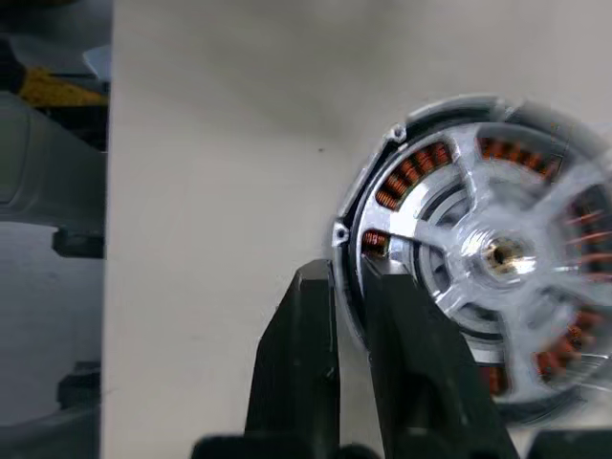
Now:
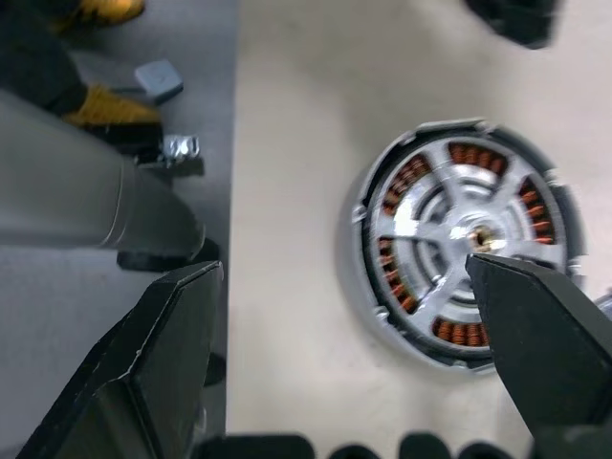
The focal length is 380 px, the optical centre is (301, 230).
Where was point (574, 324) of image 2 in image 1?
on the gripper
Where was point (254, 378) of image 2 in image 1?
[129, 284]
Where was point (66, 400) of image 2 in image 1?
on the gripper
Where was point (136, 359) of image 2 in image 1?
on the gripper
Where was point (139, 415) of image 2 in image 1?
on the gripper
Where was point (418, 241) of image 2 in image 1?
moved
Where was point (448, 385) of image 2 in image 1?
hidden
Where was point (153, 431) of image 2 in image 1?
on the gripper
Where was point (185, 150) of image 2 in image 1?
hidden
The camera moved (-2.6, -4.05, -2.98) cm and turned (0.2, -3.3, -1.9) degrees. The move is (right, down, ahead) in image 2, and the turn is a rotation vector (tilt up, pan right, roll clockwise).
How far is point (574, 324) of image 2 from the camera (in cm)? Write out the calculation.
Same point in image 1: it moves with the camera, so can't triangulate
Depth by eye: about 6.5 cm
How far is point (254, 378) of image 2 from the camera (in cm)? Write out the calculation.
Same point in image 1: (129, 284)
Lens distortion: small
With the camera's turn undone = (129, 284) rotated by (-0.2, 3.3, 1.9) degrees = (153, 279)
Shift in x = 153 - 254 = -101 px
Pixels from centre = 153 - 301 = -148 px
Depth = (focal length * move right - pixels from centre * move ahead) / shift = (380 * (-2.6) - (-148) * (-2.98)) / (-101) = (-988 - 441.04) / (-101) = -1429.04 / (-101) = 14.1 cm
